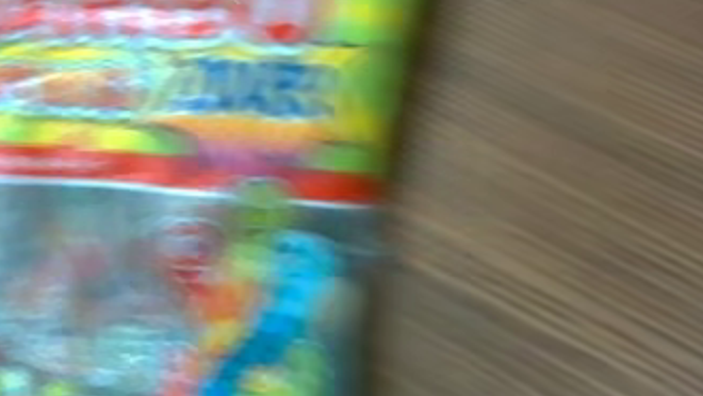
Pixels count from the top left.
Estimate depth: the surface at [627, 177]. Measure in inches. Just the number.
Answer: 7.7
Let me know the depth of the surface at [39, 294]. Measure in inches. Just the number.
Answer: 7.3
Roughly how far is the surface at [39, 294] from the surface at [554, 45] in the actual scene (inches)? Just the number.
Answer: 6.3
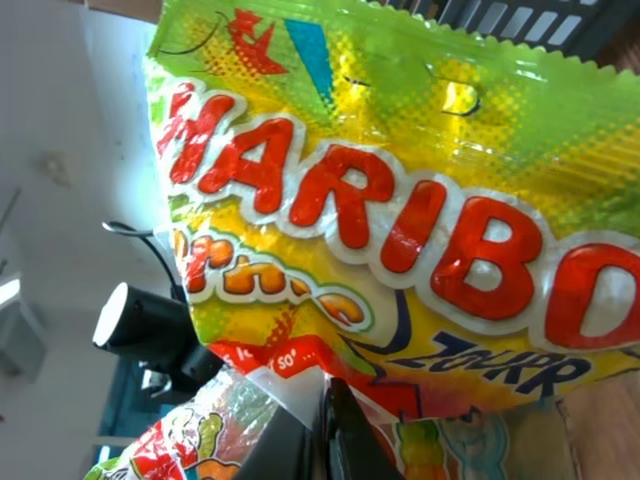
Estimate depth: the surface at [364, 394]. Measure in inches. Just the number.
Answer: 4.0
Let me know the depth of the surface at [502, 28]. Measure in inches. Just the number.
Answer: 13.4
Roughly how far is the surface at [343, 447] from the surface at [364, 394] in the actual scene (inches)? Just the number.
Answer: 1.6
